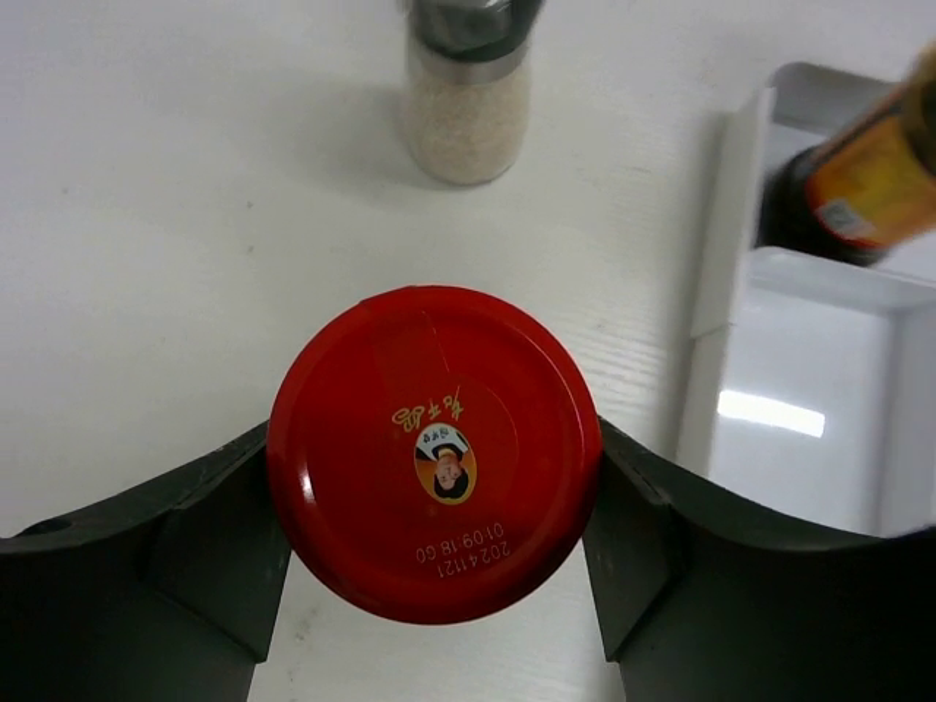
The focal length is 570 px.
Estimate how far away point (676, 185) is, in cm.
30.1
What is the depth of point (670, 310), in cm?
29.0
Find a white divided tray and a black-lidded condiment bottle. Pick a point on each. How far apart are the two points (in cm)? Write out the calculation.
White divided tray: pixel (810, 410), depth ~ 28.2 cm
Black-lidded condiment bottle: pixel (853, 196), depth ~ 23.1 cm
Difference in the image plane ~ 9.3 cm
Depth difference = 28.2 - 23.1 = 5.1 cm
Distance = sqrt(difference in the image plane**2 + depth difference**2) = sqrt(9.3**2 + 5.1**2) = 10.6 cm
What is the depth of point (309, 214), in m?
0.296
